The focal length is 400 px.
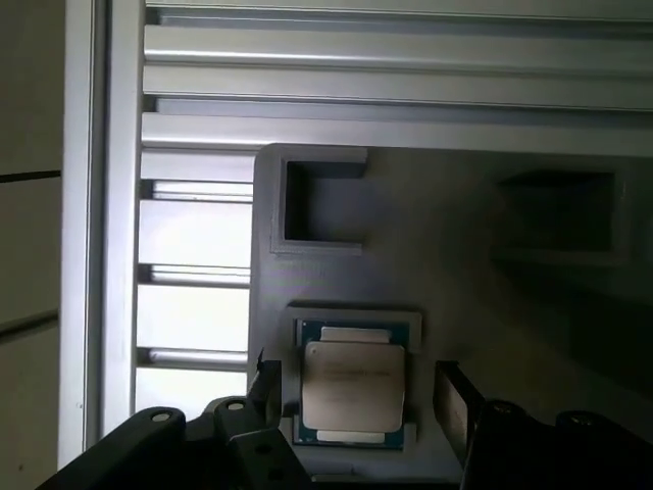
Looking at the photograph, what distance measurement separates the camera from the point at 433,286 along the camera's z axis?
0.592 ft

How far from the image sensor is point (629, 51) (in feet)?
0.595

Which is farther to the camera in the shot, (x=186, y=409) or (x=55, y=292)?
(x=55, y=292)

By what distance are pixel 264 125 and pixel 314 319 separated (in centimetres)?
9.1

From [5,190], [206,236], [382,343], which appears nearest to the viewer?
[382,343]

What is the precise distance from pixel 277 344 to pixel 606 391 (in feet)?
0.495

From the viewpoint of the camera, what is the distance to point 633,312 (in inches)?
7.07

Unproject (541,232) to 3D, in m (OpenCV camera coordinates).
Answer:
(0.095, -0.008, 0.179)

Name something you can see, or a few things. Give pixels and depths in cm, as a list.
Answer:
- cpu (352,378): 16.7 cm

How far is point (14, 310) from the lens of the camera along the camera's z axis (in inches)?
41.29

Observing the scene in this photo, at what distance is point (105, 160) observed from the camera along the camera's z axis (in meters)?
0.190

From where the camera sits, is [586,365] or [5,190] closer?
[586,365]

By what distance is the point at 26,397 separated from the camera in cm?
106.2

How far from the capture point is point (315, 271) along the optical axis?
0.591 ft

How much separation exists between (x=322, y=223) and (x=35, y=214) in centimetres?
114.4

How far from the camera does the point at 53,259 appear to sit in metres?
1.039

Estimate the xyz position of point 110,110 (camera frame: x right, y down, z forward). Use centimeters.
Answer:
(-10.2, -6.5, 18.8)

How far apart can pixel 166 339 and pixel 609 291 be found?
8.07 inches
